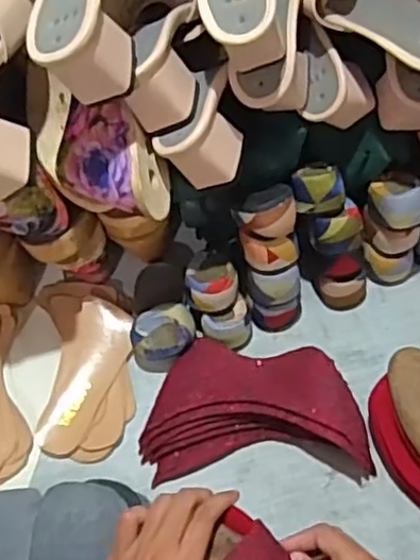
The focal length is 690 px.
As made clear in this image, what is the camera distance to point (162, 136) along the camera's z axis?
1.860ft

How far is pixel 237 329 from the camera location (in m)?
0.69

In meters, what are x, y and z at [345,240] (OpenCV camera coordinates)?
(0.127, -0.037, 0.648)

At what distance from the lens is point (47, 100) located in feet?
2.06

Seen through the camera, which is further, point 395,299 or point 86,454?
point 395,299

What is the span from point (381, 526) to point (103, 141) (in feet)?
1.33

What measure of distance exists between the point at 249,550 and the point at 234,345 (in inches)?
8.58

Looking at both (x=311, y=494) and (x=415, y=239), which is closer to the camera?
(x=311, y=494)

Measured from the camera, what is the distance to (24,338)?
718 millimetres

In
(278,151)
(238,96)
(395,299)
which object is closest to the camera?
(238,96)

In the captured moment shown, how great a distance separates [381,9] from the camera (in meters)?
0.56

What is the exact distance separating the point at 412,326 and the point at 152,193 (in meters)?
0.31

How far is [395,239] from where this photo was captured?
2.237 feet

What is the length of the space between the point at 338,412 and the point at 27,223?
0.32m

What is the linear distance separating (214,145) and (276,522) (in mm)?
333

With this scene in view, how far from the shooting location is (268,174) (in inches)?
25.47

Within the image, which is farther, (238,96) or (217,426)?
(217,426)

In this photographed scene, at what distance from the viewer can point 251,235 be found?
0.63 meters

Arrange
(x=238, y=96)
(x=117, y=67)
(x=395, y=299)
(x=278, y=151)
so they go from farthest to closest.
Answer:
(x=395, y=299)
(x=278, y=151)
(x=238, y=96)
(x=117, y=67)

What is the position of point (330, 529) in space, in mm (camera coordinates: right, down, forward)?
(92, 191, 532)

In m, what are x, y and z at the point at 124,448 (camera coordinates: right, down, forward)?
(-0.079, 0.158, 0.659)

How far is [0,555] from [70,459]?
9.8 cm

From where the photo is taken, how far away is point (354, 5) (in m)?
0.57
